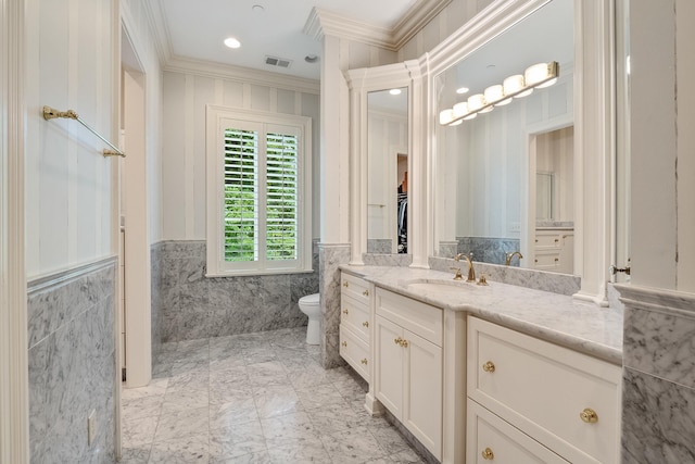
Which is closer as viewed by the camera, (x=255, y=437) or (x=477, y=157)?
(x=255, y=437)

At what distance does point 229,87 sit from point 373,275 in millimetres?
2656

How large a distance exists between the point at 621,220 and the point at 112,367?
239 cm

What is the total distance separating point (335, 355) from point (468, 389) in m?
1.57

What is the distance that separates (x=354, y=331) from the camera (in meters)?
2.43

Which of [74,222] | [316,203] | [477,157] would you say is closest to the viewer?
[74,222]

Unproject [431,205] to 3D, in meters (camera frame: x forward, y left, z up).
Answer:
(2.56, -0.65, 0.20)

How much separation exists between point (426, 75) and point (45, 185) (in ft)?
8.01

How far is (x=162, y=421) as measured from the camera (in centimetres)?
200

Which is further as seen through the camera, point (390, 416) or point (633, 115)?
point (390, 416)

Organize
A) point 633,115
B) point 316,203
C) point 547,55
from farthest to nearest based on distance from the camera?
1. point 316,203
2. point 547,55
3. point 633,115

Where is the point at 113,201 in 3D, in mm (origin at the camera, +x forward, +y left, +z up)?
(1587, 1119, 145)

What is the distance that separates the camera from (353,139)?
277 centimetres

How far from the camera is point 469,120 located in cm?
224

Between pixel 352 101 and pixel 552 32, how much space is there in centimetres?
149

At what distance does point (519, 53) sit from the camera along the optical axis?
73.0 inches

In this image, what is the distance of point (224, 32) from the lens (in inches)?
113

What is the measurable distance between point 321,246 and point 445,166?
115 centimetres

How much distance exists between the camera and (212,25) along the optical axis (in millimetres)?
2783

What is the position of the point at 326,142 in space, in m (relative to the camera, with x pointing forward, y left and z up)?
(2.73, 0.17, 0.73)

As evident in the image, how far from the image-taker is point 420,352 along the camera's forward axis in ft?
5.24

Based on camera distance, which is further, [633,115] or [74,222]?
[74,222]

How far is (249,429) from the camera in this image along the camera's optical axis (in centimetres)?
191
